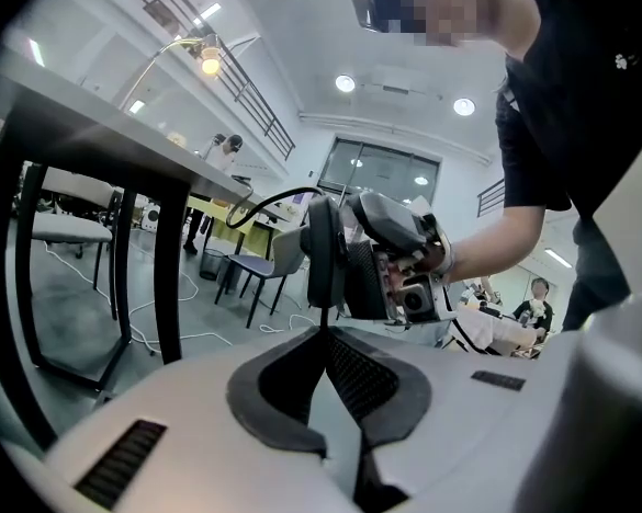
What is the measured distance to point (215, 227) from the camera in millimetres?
2010

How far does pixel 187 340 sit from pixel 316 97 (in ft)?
20.33

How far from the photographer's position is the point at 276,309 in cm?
150.6

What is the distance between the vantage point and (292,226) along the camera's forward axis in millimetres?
4711

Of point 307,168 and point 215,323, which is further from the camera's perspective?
point 307,168

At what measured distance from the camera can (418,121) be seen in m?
3.42

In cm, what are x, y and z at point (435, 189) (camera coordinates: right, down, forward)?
(325.0, -189.2, 394.7)

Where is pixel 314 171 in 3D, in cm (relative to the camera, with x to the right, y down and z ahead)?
(-20.2, -256.7, 463.7)

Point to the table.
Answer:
(101,133)

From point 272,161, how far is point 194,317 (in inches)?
174.01

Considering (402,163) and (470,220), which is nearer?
(470,220)

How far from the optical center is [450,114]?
2806 mm

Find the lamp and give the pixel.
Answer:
(206, 65)

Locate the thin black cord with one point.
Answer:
(324,318)

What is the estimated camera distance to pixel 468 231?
11.610 ft

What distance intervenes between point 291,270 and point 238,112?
3.44m

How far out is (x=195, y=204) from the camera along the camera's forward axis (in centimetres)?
145.0

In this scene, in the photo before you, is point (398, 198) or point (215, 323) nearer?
point (215, 323)

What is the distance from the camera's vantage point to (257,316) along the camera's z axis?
4.142ft

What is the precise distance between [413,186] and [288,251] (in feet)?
15.55
